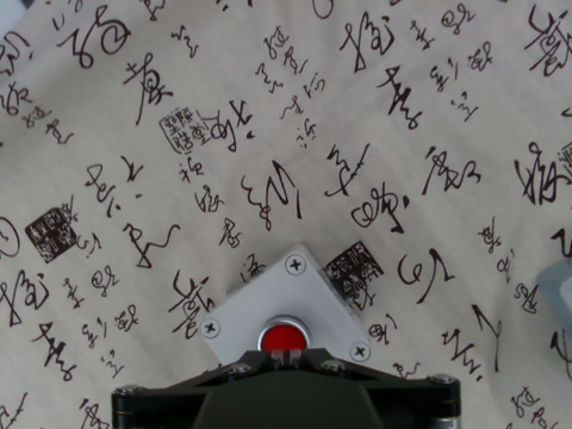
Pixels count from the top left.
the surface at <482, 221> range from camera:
37 centimeters
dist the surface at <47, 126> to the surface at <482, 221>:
31 centimeters
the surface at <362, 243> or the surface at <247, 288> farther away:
The surface at <362, 243>
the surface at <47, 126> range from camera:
38 centimeters
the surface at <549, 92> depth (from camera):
36 centimeters
